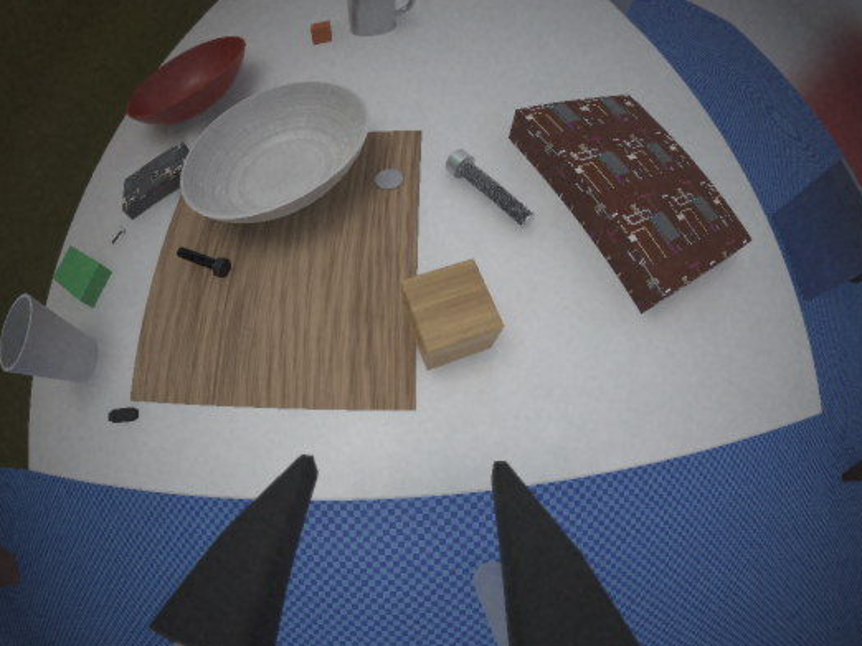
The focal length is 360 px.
How distant is the plug from the gripper fingertips? No need to be exact. Answer: approx. 0.29 m
Tell me whether the cube near (449,313) is left or right of the end effector. Answer: right
On which side, left or right, of the fingers is the bolt near (489,187)? Answer: right
What depth does the camera see the bowl near (274,152) at? No need to be exact. Answer: approx. 0.29 m
In the direction the fingers point, how far is the bolt near (489,187) ahead of the jaws? No need to be exact. Answer: approx. 0.24 m
Work out how far left or right the cup near (50,344) is from the claw. No need to be exact. Answer: 0.32 m to the left
Check whether the end effector's approach axis comes within 0.035 m of the coin. (yes/no) Answer: no
